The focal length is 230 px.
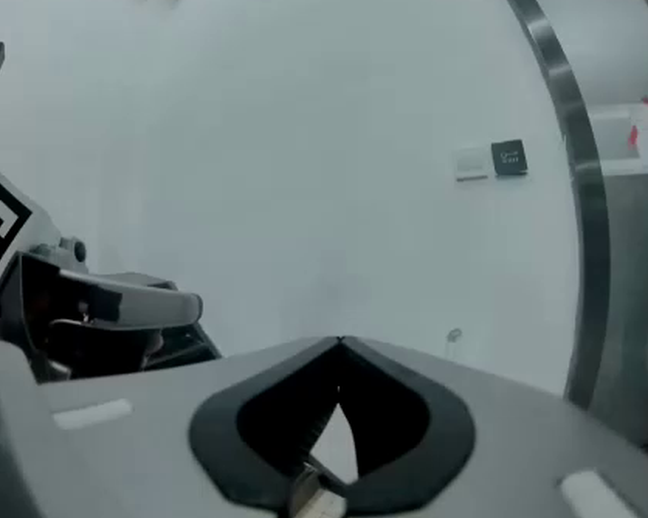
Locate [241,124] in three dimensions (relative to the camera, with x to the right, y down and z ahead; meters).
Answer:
(-0.368, -0.562, 0.881)

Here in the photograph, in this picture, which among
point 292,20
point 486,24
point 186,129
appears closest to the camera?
point 486,24

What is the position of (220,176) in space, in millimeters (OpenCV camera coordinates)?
(-471, -361, 974)

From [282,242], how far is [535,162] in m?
0.829

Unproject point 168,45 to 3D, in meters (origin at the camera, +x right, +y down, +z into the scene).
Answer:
(-1.056, -1.310, 0.995)

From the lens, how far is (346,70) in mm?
642

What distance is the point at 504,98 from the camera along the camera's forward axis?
439 mm

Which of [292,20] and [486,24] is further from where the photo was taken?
[292,20]

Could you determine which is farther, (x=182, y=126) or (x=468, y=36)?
(x=182, y=126)

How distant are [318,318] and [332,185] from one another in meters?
0.451

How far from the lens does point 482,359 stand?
21.88 inches

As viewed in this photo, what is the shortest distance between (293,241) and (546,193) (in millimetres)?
783

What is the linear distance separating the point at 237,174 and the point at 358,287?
67.3 centimetres

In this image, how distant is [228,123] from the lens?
3.011ft

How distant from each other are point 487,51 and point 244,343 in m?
1.401

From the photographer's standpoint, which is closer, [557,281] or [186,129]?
[557,281]

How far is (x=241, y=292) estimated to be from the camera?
983 mm

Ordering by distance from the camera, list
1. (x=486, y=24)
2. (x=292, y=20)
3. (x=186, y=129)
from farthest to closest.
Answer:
(x=186, y=129)
(x=292, y=20)
(x=486, y=24)

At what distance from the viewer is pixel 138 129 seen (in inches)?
45.92

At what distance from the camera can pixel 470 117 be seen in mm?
499

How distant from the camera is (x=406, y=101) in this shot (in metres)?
0.580

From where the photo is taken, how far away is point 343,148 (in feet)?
2.271

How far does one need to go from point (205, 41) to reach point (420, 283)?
5.596ft
